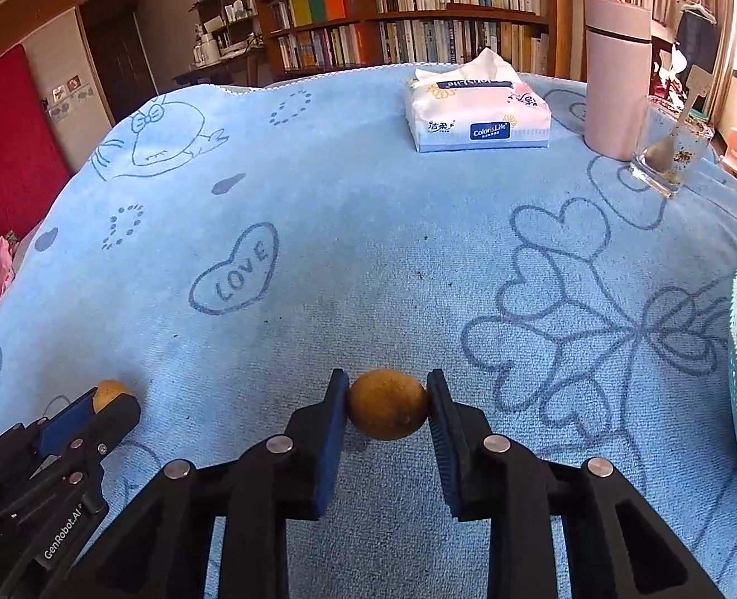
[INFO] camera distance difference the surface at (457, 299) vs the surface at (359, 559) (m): 0.070
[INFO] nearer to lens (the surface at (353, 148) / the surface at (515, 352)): surface at (515, 352)
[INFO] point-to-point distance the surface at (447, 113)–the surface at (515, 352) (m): 0.203
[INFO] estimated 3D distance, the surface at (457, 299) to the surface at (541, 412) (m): 0.074
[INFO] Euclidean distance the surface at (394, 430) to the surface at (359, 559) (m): 0.060
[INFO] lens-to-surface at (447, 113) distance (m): 0.248
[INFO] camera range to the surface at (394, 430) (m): 0.109
